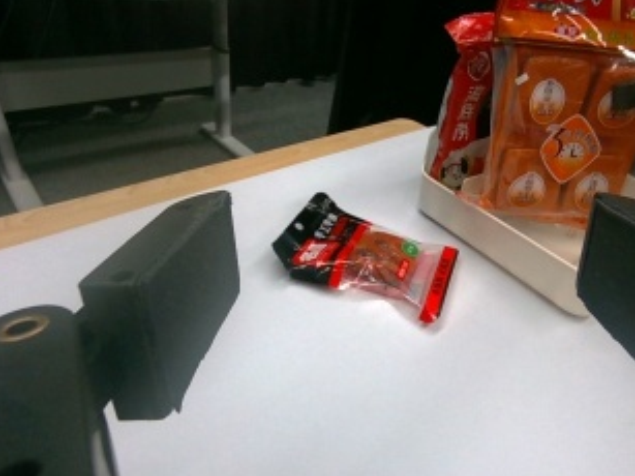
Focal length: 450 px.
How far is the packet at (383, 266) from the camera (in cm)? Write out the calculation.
Physical span ≈ 15.2 cm
Opposite edges: (287, 226), (445, 293)
Span in pixels = √((445 - 287)² + (293 - 226)²) = 172 px
Distance = focal length × physical span / span in pixels = 450 × 15.2 / 172 = 39.8 cm
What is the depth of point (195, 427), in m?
0.261
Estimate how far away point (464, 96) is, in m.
0.417
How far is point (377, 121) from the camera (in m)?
1.586
